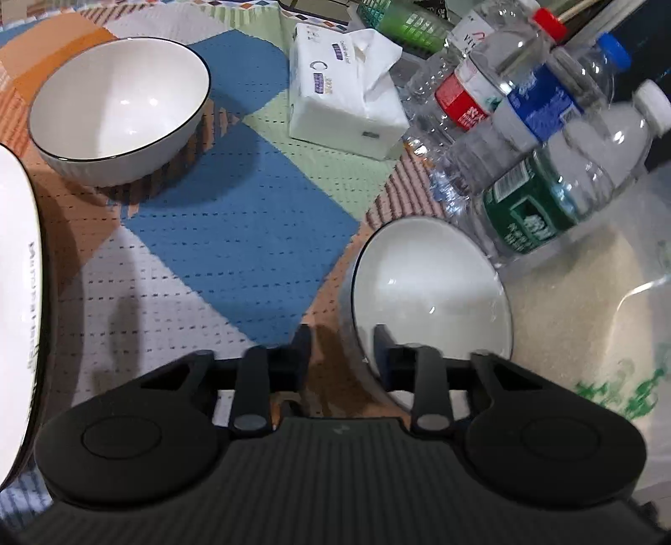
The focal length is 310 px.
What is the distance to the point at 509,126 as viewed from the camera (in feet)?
0.655

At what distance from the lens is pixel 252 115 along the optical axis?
0.229 meters

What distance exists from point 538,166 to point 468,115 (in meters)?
0.104

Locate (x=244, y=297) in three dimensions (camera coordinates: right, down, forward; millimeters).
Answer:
(-55, 22, 174)

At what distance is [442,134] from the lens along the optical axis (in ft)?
0.904

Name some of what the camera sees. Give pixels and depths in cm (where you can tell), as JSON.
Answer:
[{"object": "plate", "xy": [17, 315]}, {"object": "patterned cloth", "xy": [235, 235], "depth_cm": 18.6}, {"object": "tissue pack", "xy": [344, 94], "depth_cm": 21.2}, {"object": "green-labelled bottle", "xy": [541, 206], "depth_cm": 17.4}]

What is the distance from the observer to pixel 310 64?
0.212m

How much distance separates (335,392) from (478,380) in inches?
4.54

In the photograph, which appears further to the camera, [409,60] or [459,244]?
[409,60]

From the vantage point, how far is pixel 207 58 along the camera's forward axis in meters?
0.236

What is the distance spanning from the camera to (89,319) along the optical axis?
4.98 inches

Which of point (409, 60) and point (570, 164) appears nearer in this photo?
point (570, 164)

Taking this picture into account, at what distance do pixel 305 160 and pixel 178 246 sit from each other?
118mm

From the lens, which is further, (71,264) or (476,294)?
(476,294)

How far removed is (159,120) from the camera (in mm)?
169

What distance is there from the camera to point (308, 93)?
20.2 centimetres

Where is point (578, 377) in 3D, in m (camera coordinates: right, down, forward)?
(0.136, 0.068, 0.130)

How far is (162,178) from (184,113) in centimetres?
4.5
